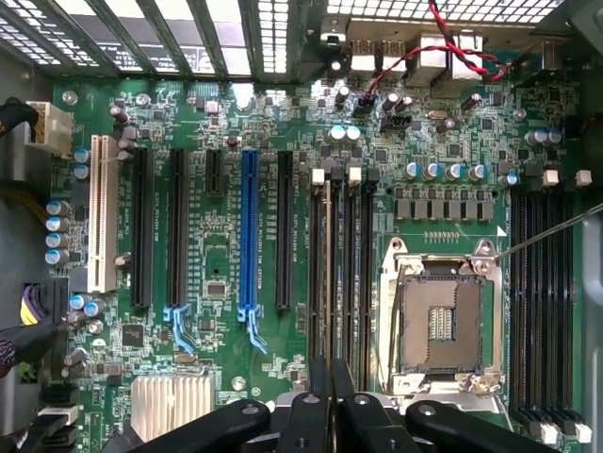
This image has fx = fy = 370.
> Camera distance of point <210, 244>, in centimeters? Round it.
22 cm
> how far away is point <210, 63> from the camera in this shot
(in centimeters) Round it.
20 cm
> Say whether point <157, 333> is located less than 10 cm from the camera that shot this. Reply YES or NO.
NO
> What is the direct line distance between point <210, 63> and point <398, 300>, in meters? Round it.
0.17 m
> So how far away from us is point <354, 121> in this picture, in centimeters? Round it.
22 cm
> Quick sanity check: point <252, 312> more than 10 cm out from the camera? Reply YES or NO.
YES
